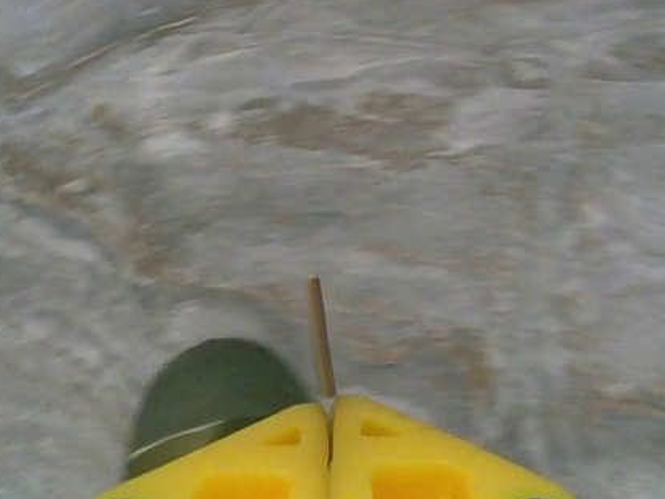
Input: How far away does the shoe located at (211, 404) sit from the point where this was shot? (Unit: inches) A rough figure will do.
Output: Roughly 11 in
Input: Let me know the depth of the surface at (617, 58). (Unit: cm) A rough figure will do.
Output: Roughly 31 cm
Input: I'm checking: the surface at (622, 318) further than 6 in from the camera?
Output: Yes
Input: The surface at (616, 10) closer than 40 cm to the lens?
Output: Yes
